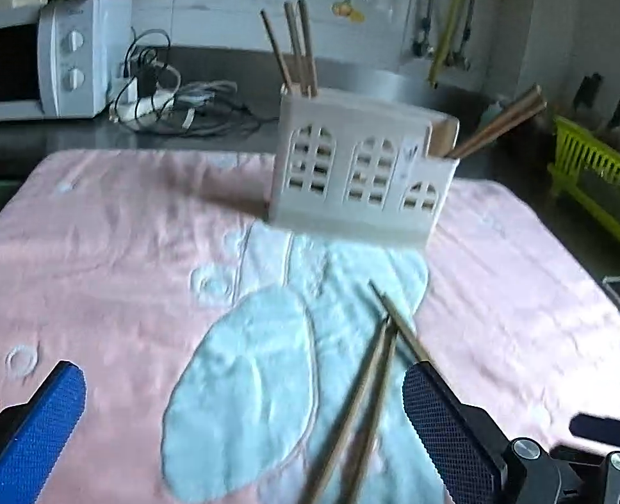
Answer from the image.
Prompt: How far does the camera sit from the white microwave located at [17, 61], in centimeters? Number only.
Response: 54.0

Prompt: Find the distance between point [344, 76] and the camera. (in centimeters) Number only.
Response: 105.6

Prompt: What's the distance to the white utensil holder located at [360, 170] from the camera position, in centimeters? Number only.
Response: 38.7

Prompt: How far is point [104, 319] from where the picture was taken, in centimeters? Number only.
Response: 26.5

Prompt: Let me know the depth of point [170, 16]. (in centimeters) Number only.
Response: 86.7

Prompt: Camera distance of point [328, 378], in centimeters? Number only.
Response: 27.0

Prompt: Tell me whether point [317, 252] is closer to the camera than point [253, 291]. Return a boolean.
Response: false

